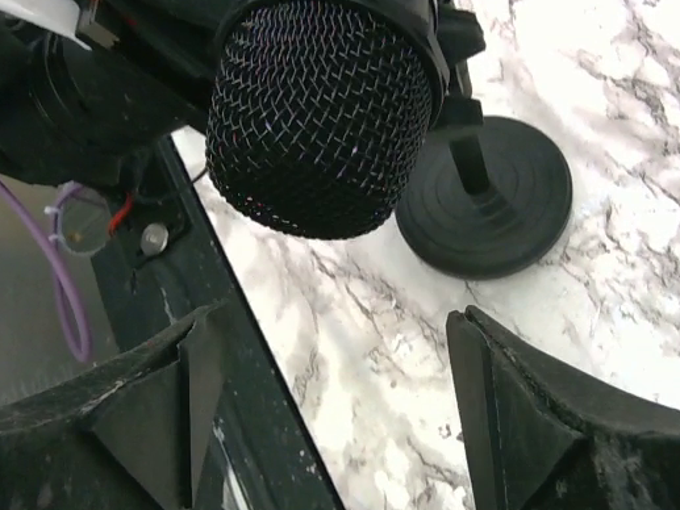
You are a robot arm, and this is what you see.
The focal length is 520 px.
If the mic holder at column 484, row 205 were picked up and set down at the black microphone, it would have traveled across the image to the left.
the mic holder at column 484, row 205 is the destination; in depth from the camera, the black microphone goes farther
